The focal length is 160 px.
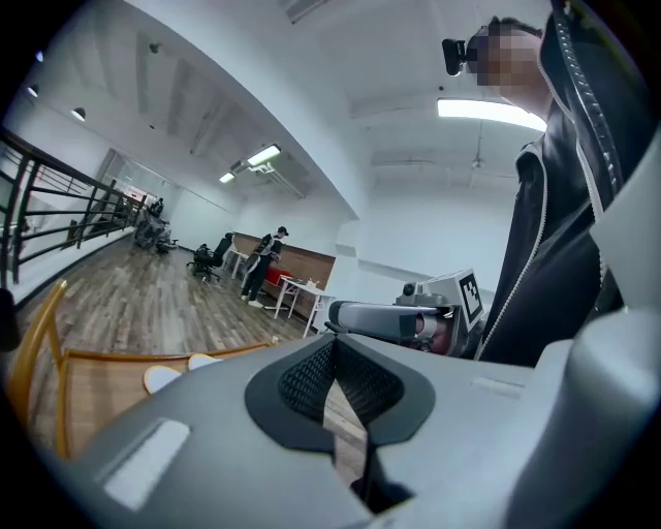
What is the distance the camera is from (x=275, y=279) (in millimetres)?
2786

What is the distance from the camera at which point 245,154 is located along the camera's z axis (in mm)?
3488

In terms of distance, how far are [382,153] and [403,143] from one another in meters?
0.42

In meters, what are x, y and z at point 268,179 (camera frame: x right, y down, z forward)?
(-1.867, -2.302, 4.055)

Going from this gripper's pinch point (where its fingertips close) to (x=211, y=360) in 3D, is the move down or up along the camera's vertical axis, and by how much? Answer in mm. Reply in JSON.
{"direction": "down", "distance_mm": 221}

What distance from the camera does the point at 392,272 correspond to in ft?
7.56

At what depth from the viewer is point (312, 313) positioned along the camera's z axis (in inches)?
84.96

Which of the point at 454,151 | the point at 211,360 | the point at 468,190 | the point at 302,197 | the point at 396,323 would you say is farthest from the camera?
the point at 302,197

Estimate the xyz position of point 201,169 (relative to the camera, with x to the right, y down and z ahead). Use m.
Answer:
(-4.539, -3.081, 4.026)

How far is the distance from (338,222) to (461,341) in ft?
10.20

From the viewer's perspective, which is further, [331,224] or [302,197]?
[302,197]

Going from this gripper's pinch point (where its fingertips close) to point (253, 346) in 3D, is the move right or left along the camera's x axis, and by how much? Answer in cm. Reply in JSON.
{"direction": "left", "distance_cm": 30.4}

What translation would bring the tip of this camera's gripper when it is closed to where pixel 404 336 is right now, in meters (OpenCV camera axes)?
(0.060, 0.021, 0.021)

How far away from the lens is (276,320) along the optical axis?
8.023 feet

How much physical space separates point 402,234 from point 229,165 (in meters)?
5.60

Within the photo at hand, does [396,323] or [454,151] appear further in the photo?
[454,151]

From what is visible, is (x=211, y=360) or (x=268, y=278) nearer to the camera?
(x=211, y=360)

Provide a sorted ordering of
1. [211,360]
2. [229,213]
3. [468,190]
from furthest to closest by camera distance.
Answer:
[229,213] → [468,190] → [211,360]

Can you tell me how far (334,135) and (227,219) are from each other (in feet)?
17.43

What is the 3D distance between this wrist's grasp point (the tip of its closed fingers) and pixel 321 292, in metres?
2.33

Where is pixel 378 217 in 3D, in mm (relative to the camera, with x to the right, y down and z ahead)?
(800, -705, 2578)

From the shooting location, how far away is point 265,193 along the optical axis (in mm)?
4905

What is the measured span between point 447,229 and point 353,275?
1.63m

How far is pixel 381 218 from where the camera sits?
8.344ft

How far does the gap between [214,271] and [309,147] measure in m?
4.24

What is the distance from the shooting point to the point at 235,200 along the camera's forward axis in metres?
5.17

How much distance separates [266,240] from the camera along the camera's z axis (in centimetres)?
289.6
